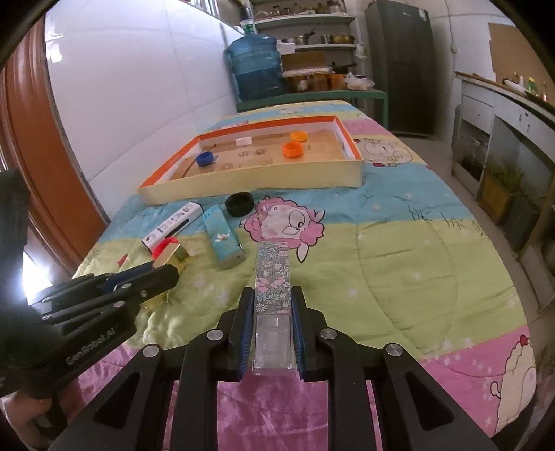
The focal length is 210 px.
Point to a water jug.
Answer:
[258, 71]

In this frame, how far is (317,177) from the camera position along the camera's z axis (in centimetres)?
21.8

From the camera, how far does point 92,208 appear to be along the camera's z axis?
25.6 centimetres

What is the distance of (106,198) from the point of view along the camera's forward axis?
0.932 ft

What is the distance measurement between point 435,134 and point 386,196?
237.3 cm

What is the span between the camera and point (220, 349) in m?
0.069

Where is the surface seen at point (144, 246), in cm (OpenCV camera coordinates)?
(-14.6, 1.1, 21.1)

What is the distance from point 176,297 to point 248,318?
0.094 meters

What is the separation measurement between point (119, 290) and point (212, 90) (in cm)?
86.1

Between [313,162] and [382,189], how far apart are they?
82 millimetres

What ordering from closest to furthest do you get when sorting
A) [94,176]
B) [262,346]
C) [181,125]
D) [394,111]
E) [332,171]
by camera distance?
[262,346], [332,171], [94,176], [181,125], [394,111]

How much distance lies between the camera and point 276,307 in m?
0.105

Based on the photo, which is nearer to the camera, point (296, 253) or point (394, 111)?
point (296, 253)

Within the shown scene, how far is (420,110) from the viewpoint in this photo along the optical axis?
4.791 feet

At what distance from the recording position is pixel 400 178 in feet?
0.725

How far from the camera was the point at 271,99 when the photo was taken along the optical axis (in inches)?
36.70

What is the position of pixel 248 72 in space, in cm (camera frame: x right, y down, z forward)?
(-13.1, -87.5, 88.2)

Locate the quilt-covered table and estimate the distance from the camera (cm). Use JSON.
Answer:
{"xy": [399, 250], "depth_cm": 14.9}

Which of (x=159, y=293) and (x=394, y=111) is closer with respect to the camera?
(x=159, y=293)
